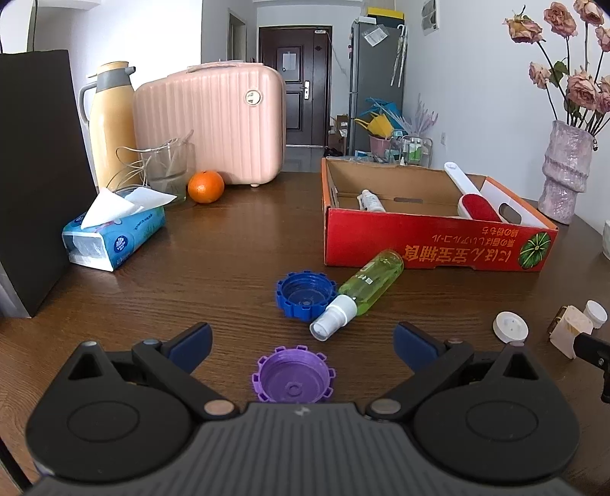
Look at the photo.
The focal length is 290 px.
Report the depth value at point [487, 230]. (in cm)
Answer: 27.7 centimeters
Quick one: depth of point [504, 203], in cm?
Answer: 39.9 centimeters
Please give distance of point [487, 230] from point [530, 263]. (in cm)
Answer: 11.0 centimeters
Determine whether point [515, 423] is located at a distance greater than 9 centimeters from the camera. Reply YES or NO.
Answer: NO
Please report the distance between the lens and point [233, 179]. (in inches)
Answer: 20.6 inches
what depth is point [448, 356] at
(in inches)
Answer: 3.2 inches
